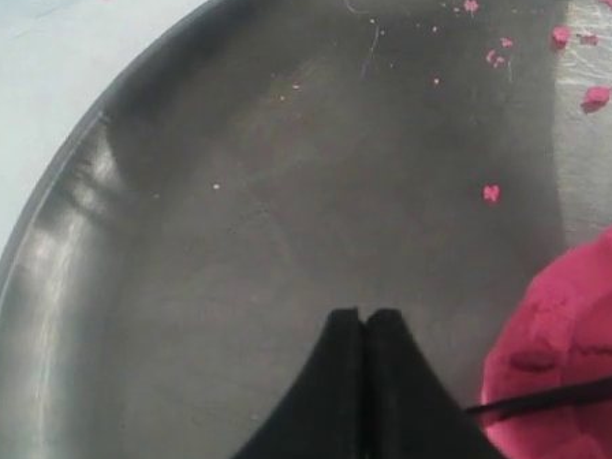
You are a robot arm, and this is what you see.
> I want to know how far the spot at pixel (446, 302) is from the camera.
151 millimeters.
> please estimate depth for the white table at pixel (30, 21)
220 millimeters.
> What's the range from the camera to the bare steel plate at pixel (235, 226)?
169 millimeters.
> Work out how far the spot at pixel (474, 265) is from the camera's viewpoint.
154 millimeters.
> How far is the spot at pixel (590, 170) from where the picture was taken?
162 millimeters.
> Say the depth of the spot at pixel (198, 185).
176 millimeters.
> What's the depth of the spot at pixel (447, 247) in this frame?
157 millimeters.
